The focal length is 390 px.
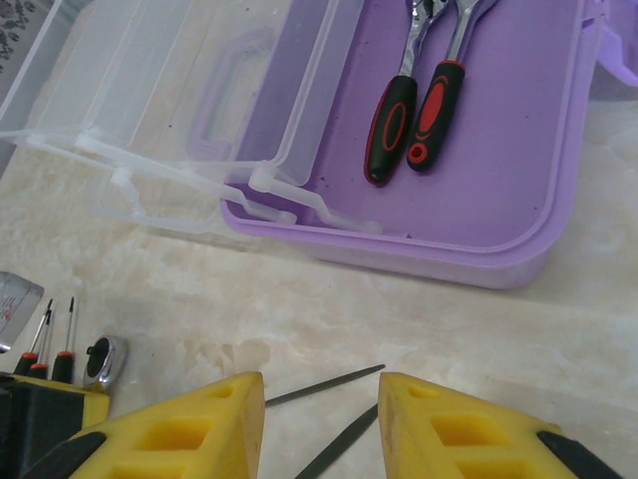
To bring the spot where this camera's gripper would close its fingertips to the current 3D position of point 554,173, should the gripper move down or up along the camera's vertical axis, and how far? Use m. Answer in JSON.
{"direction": "up", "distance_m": 0.058}

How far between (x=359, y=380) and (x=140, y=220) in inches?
9.63

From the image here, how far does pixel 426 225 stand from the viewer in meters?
0.22

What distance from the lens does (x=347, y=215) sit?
0.24 m

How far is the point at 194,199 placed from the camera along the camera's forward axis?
0.33 meters

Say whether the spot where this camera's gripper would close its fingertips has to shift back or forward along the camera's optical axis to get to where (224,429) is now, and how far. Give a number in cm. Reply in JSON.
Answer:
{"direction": "back", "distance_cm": 2.9}

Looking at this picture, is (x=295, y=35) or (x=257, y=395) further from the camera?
(x=295, y=35)

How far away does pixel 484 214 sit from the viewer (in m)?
0.20

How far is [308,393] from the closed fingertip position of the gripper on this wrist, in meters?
0.14

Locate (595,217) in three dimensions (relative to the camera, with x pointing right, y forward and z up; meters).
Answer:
(0.129, 0.181, 0.012)

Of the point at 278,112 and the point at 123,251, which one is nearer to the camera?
the point at 278,112

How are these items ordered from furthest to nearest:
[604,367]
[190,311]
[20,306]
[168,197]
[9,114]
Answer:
[9,114] → [168,197] → [190,311] → [20,306] → [604,367]

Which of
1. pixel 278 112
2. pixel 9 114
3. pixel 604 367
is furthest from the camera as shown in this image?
pixel 9 114

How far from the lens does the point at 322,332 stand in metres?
0.23

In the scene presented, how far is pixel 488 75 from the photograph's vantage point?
230mm

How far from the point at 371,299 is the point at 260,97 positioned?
0.408ft

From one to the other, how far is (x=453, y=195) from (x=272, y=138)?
103 millimetres

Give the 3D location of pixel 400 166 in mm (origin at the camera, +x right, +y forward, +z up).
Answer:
(49, 238, 47)

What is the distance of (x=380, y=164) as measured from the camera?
8.97 inches

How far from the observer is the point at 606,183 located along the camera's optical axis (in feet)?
0.60

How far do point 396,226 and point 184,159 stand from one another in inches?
8.44

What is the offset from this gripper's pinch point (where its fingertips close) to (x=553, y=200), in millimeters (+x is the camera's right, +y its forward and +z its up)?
(75, 31, 49)

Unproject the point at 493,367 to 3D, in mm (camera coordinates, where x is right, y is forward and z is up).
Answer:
(81, 181, -57)

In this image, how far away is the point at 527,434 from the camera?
0.205ft

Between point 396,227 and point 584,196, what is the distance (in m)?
0.09

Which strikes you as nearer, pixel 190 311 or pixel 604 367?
pixel 604 367

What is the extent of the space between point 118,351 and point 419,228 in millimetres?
242
